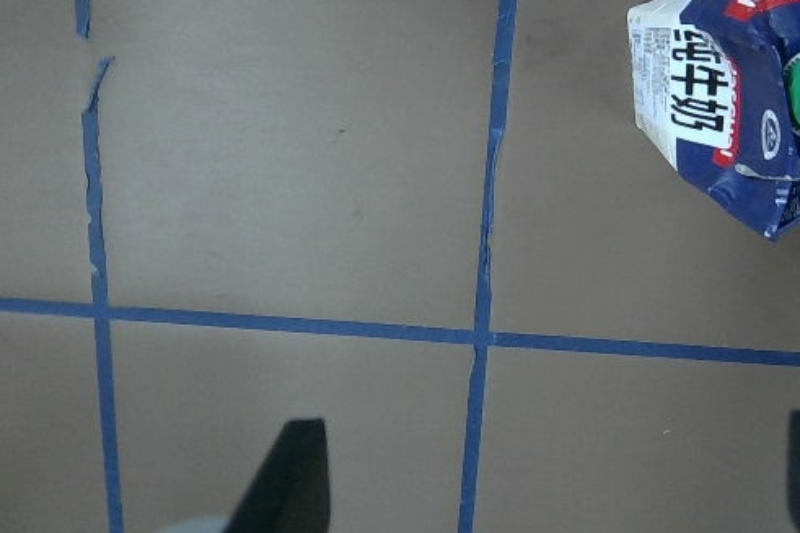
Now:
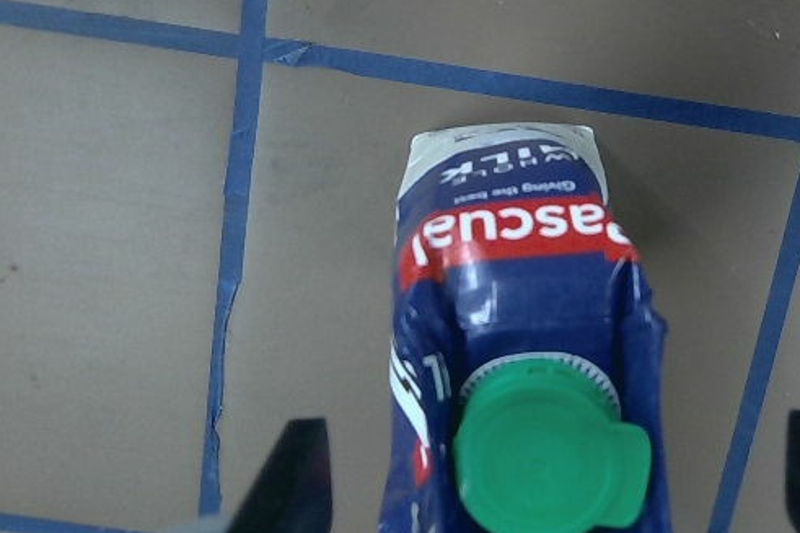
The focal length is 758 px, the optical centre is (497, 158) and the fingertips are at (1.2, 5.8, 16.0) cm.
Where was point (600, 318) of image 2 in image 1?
out of view
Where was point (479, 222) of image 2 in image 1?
out of view
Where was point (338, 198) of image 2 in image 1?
[574, 60]
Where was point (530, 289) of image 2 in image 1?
out of view
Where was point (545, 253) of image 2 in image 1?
out of view
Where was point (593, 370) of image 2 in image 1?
out of view
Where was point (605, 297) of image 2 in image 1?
out of view
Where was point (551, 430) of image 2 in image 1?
out of view
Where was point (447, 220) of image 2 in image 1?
out of view
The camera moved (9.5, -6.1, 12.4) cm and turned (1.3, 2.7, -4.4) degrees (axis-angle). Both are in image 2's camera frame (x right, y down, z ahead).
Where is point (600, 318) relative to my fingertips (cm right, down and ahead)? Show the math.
In image 1: out of view, so can't triangulate
Depth by eye ≈ 14.4 cm
Right of the camera = (x − centre x) × depth ÷ focal length = (600 − 497) × 14.4 ÷ 758 = 2.0 cm
Down from the camera = (y − centre y) × depth ÷ focal length = (318 − 158) × 14.4 ÷ 758 = 3.0 cm
From the fingertips = (right, down, depth) − fingertips = (2.0, 3.0, 14.4) − (1.2, 5.8, 16.0) = (0.8, -2.8, -1.6) cm
Would closing now pinch that exact spot? no
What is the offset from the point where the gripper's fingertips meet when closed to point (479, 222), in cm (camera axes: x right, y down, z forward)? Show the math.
In image 1: out of view, so can't triangulate
Depth by eye ≈ 15.3 cm
Right of the camera = (x − centre x) × depth ÷ focal length = (479 − 497) × 15.3 ÷ 758 = -0.4 cm
Down from the camera = (y − centre y) × depth ÷ focal length = (222 − 158) × 15.3 ÷ 758 = 1.3 cm
From the fingertips = (right, down, depth) − fingertips = (-0.4, 1.3, 15.3) − (1.2, 5.8, 16.0) = (-1.6, -4.5, -0.7) cm
Would closing now pinch that exact spot? no
